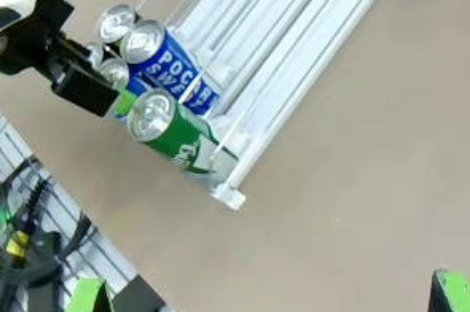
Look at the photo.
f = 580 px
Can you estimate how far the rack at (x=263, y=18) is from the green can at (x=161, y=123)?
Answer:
Straight line: 0.234 meters.
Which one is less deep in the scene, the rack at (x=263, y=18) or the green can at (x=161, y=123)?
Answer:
The green can.
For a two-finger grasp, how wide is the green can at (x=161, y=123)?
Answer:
roughly 0.046 meters
